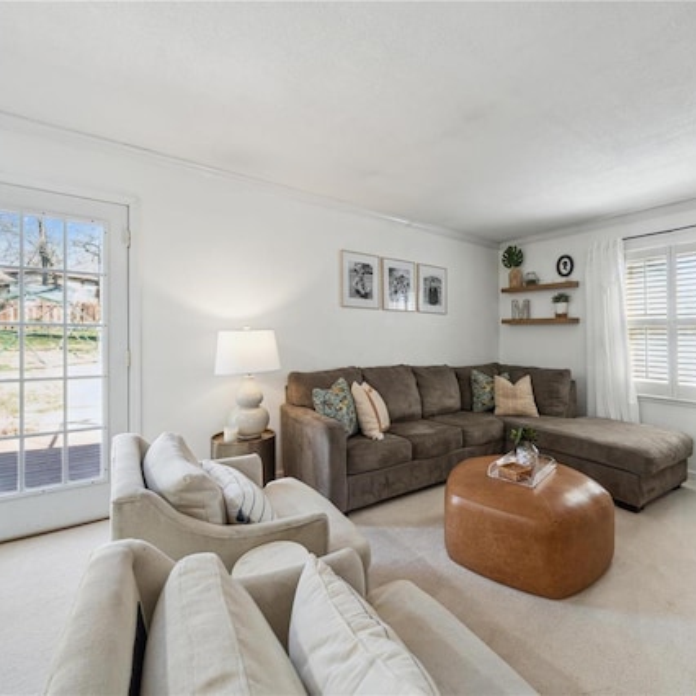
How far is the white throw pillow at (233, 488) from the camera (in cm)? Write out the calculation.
Endpoints: (202, 461), (272, 518)
Physical span ≈ 35.5 cm
Span in pixels = √((272 - 202)² + (518 - 461)²) = 90 px
Focal length ≈ 400 px
Distance from the camera = focal length · physical span / span in pixels = 400 · 35.5 / 90 = 157.8 cm
